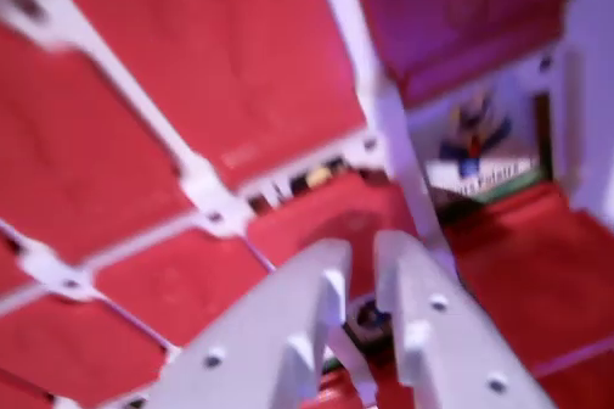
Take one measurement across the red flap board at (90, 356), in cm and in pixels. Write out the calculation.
True size ≈ 3.4 cm
Opposite edges: (9, 314), (145, 384)
Size in the image = √((145 - 9)² + (384 - 314)²) = 153 px
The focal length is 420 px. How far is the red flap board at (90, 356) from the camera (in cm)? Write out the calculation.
Depth = focal length · true size / size in the image = 420 · 3.4 / 153 = 9.3 cm
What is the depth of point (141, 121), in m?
0.060
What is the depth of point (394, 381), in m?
0.116
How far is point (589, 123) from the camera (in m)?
0.072
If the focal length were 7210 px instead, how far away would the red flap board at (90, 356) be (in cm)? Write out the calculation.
Depth = focal length · true size / size in the image = 7210 · 3.4 / 153 = 160.2 cm
